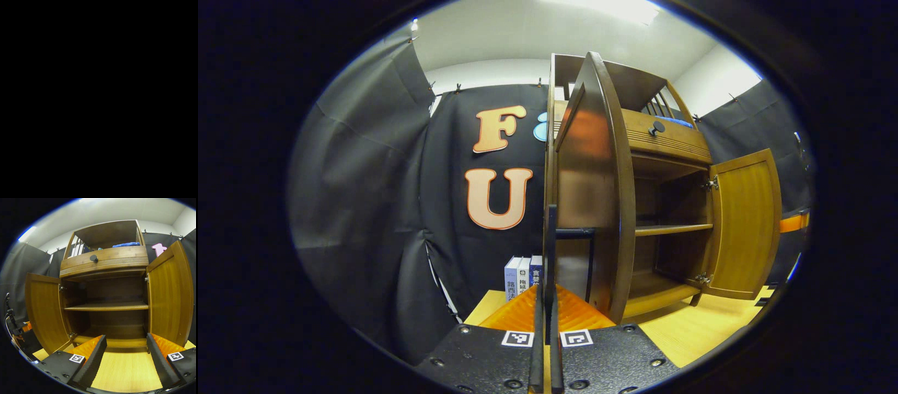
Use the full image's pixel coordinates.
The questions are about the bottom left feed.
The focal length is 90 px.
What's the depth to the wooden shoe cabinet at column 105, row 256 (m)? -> approx. 0.470 m
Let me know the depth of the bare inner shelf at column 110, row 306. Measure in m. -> approx. 0.538 m
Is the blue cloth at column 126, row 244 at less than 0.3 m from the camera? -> no
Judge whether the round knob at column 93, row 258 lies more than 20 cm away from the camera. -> yes
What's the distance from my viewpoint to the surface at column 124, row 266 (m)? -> approx. 0.433 m
